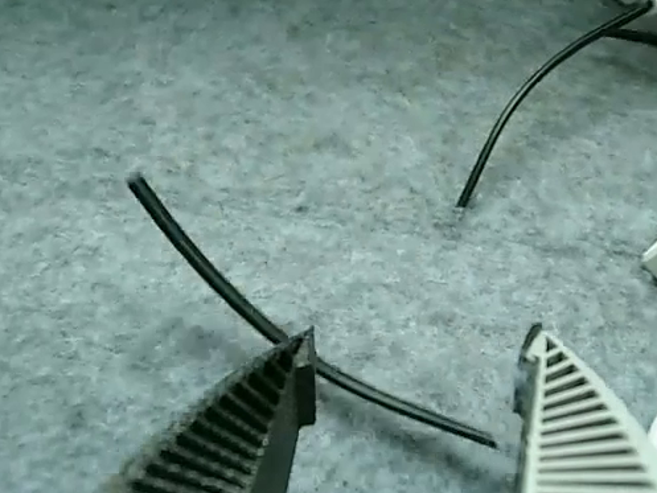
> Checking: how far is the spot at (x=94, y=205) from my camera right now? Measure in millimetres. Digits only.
195
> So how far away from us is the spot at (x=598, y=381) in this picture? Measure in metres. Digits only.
0.106
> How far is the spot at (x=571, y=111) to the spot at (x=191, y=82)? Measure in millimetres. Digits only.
153
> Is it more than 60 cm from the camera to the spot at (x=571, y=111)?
no
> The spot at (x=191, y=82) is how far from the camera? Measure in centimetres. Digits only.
22.7
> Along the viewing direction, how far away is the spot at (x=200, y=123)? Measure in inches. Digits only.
8.6
